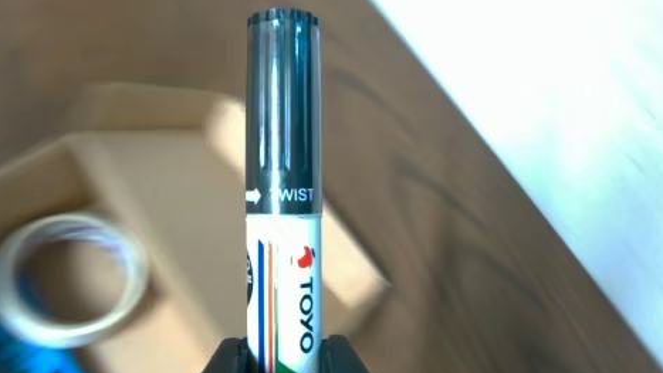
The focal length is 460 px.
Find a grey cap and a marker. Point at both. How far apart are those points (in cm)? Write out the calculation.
Grey cap: at (284, 36), depth: about 8.6 cm
Marker: at (284, 199), depth: about 8.5 cm
Difference in the image plane: about 3.0 cm
Depth difference = 8.6 - 8.5 = 0.1 cm
Straight-line distance = sqrt(difference in the image plane^2 + depth difference^2) = sqrt(3.0^2 + 0.1^2) = 3.0 cm
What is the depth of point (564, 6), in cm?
34.8
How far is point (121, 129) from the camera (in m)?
0.316
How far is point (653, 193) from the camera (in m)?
0.355
